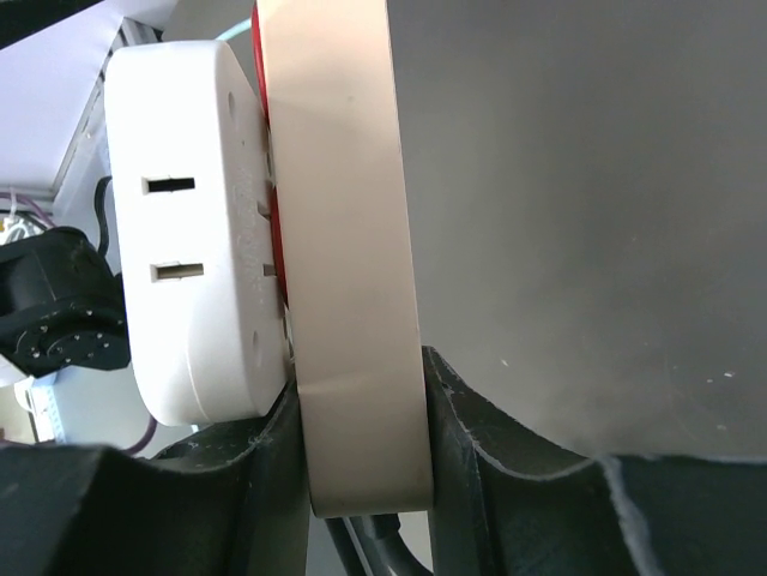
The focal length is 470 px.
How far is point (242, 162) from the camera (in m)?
0.091
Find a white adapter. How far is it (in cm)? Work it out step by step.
Location: (185, 119)
Endpoints: (177, 42), (217, 421)
Size in the image = √((217 − 177)² + (421 − 42)²) = 381 px
Physical size ≈ 6.9 cm
Depth = focal length × physical size / size in the image = 470 × 6.9 / 381 = 8.5 cm
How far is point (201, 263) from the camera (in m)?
0.082
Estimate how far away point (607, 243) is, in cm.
20.3
